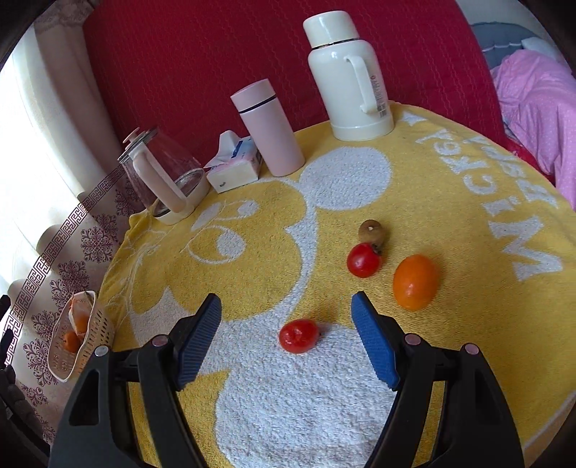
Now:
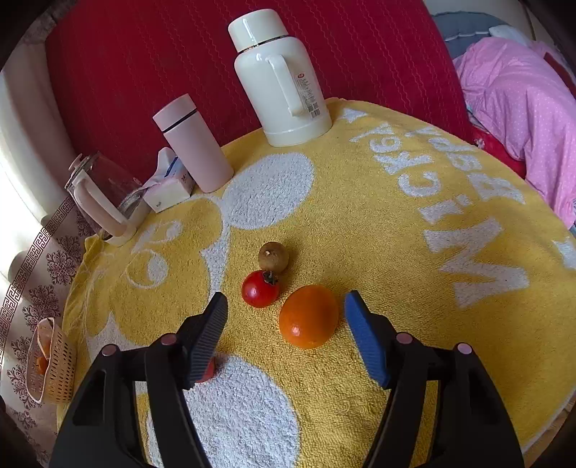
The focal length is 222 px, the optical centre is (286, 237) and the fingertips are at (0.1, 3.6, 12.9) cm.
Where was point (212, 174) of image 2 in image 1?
[285, 159]
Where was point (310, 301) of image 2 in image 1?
[420, 267]
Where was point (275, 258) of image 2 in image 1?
[377, 233]
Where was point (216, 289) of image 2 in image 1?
[310, 263]
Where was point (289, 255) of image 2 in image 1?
[385, 233]
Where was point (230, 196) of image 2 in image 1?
[309, 180]
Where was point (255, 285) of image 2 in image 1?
[361, 256]
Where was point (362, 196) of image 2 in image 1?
[436, 189]
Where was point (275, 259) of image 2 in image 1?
[378, 234]
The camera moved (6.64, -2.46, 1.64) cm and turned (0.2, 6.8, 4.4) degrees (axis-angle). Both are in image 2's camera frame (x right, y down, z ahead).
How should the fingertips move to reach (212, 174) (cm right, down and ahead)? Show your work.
Match in image 1: (285, 159)
Lens distortion: too large to triangulate
Depth: about 32.5 cm
Right of the camera: about -11.5 cm
Down from the camera: about -9.8 cm
Offset = (right, down, depth) - fingertips = (-11.5, -9.8, 32.5) - (0.1, 3.6, 12.9) = (-11.6, -13.4, 19.6) cm
Between the fingers? no
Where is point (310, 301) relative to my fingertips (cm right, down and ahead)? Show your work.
Match in image 1: (420, 267)
Lens distortion: too large to triangulate
Depth: about 12.8 cm
Right of the camera: about 1.5 cm
Down from the camera: about 3.8 cm
Offset = (right, down, depth) - fingertips = (1.5, 3.8, 12.8) - (0.1, 3.6, 12.9) = (1.4, 0.2, -0.1) cm
Between the fingers? yes
